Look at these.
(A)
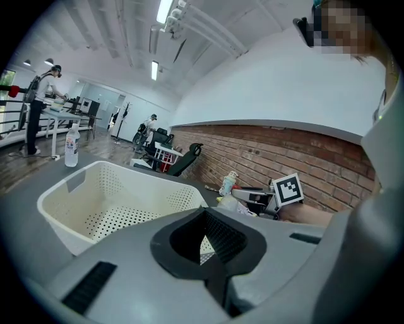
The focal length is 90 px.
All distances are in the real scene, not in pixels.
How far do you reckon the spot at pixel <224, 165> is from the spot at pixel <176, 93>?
484.6 centimeters
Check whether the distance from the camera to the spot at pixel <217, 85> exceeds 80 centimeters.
Yes
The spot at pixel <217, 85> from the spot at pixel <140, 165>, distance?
170.2 centimeters
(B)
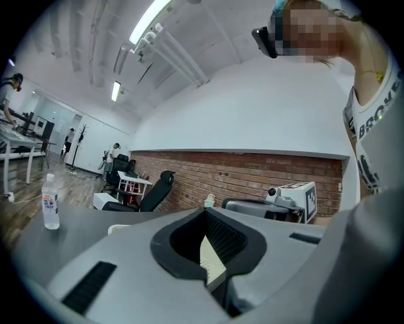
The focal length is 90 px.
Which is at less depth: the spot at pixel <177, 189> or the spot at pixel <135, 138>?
The spot at pixel <177, 189>
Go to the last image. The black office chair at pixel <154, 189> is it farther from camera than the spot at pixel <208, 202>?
Yes
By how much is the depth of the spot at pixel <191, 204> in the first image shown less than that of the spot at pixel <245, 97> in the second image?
58.8 centimeters
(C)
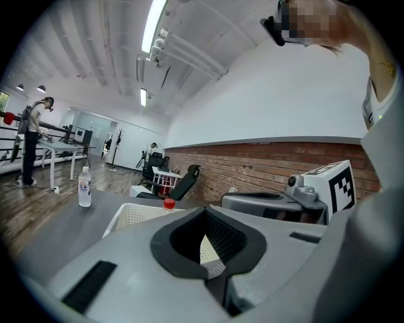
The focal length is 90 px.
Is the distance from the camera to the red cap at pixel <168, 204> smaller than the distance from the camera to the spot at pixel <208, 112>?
Yes
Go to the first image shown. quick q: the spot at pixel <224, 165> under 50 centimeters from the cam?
No
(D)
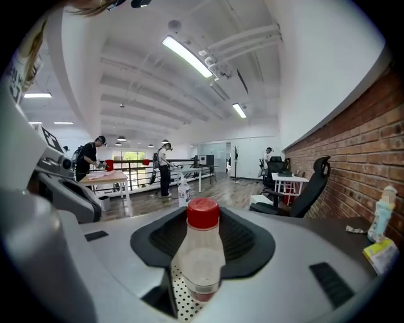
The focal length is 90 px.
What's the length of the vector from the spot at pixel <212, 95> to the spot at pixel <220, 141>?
265.0 centimeters
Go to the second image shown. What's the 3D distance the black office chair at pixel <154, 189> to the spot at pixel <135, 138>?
333.1 centimeters
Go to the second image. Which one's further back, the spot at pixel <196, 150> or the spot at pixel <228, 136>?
The spot at pixel <196, 150>
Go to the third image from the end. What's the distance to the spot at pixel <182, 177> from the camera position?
131.1 centimeters
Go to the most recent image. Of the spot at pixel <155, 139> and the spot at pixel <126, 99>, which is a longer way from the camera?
The spot at pixel <155, 139>
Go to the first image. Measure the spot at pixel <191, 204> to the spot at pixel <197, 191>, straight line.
5.4 centimeters
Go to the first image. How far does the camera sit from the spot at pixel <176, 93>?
408.1 centimeters
